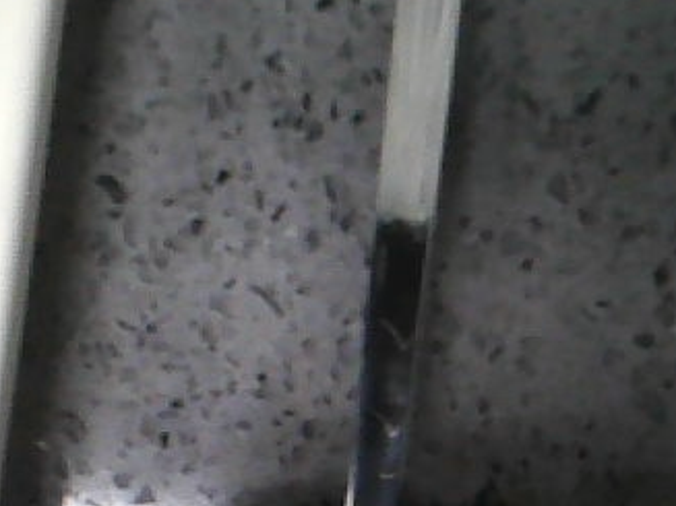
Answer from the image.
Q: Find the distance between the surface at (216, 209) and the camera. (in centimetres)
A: 13
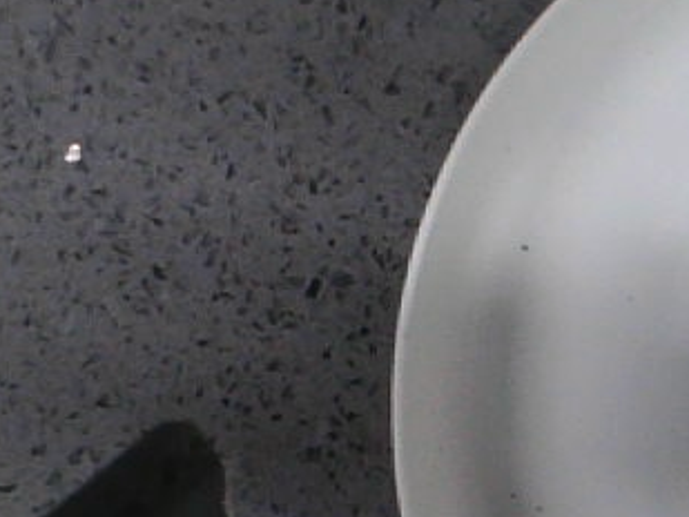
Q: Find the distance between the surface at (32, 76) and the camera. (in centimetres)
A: 20
